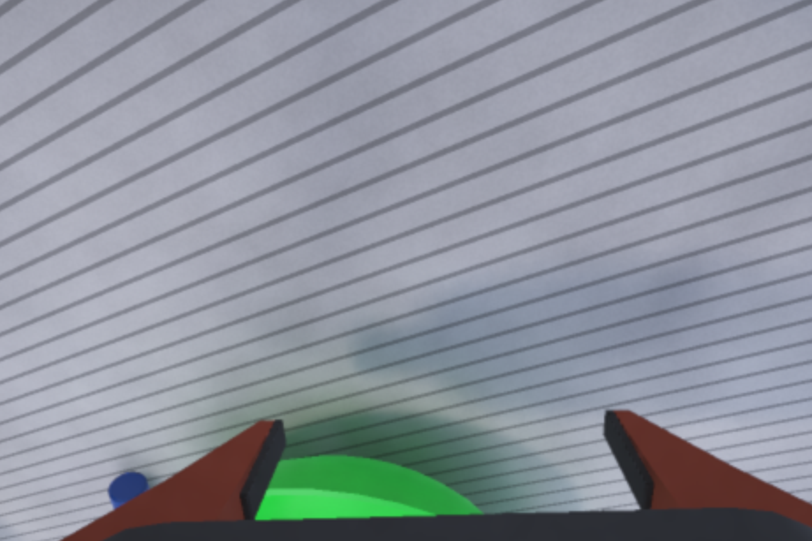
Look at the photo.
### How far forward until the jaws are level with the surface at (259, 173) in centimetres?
1.5 centimeters

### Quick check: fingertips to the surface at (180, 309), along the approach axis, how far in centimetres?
3.1 centimeters

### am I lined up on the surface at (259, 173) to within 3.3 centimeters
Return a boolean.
false

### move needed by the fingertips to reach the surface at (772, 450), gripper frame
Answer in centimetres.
right 11.2 centimeters, down 2.9 centimeters and forward 2.9 centimeters

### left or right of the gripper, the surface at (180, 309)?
left

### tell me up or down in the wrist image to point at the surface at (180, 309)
up

